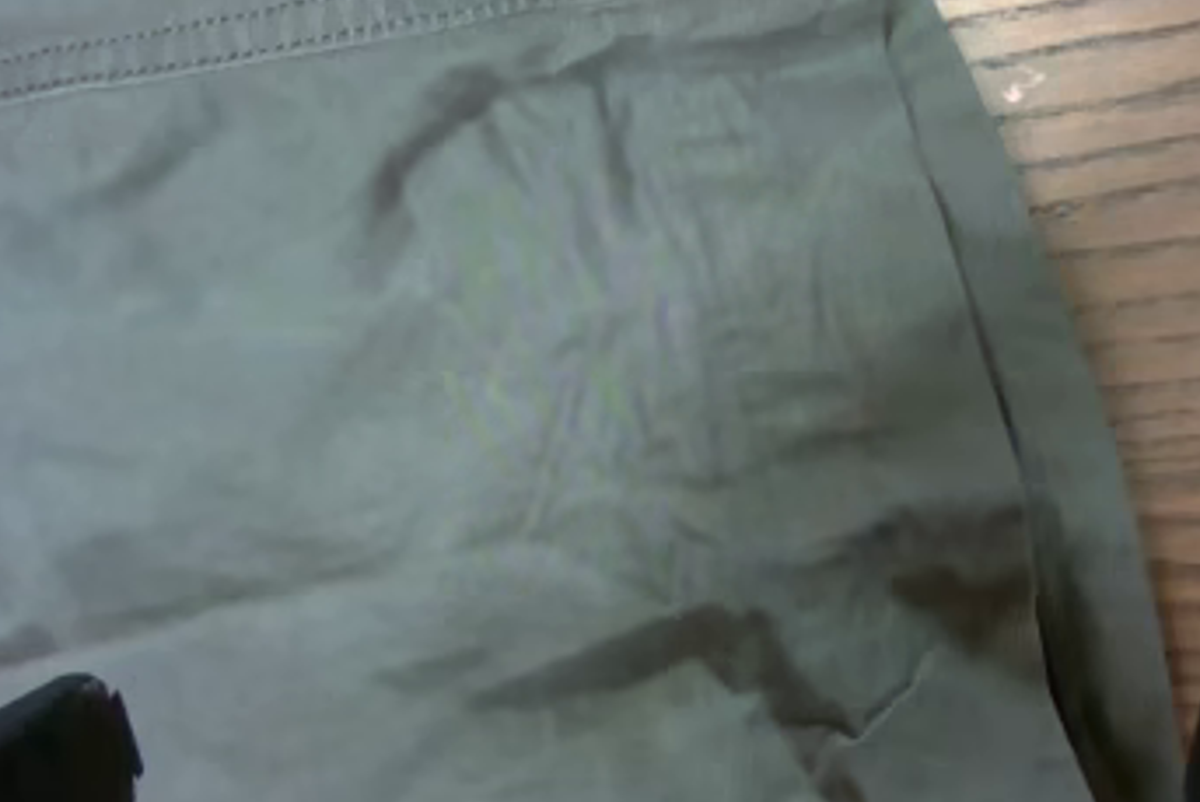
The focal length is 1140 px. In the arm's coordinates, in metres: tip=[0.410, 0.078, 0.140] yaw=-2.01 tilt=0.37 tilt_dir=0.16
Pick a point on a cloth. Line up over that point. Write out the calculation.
Cloth: at (306, 295)
Spot straight below the gripper: (810, 415)
Error right in the image ≈ -0.114 m
Error up in the image ≈ 0.020 m
Image right, in the arm's axes = (cos(yaw), sin(yaw)) = (cos(-2.01), sin(-2.01)) = (-0.425, -0.905)
Image up, in the arm's axes = (-sin(yaw), cos(yaw)) = (0.905, -0.425)
Move = error right × image right + error up × image up = -0.114 × (-0.425, -0.905) + 0.020 × (0.905, -0.425) = (0.067, 0.095) m
Goal = tip + move = (0.410, 0.078) + (0.067, 0.095) = (0.477, 0.173) m
Length of the move = √(0.067² + 0.095²) = 0.116 m
Lined up to begin with (within 0.02 m)? 0.116 ≥ 0.02, so no
